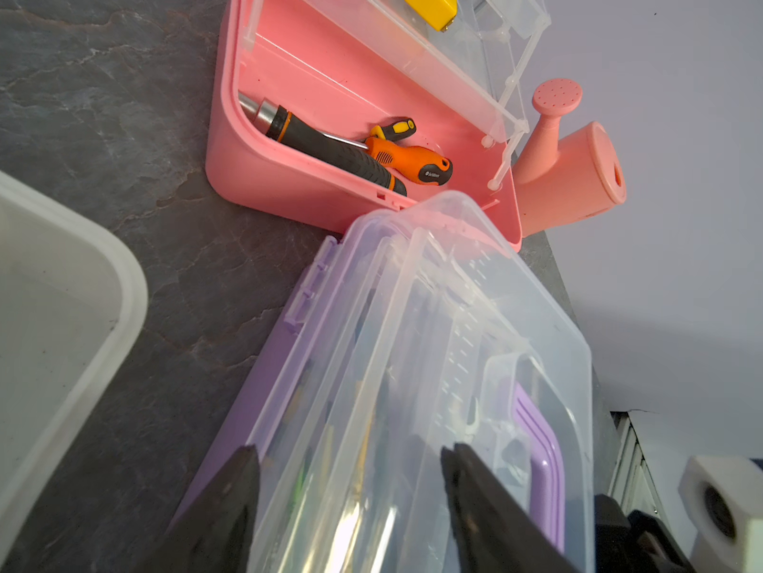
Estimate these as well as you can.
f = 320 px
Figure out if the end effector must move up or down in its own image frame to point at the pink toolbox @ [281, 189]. Up.
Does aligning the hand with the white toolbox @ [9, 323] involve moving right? No.
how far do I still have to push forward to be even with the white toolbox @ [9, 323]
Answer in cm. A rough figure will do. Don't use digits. Five centimetres.
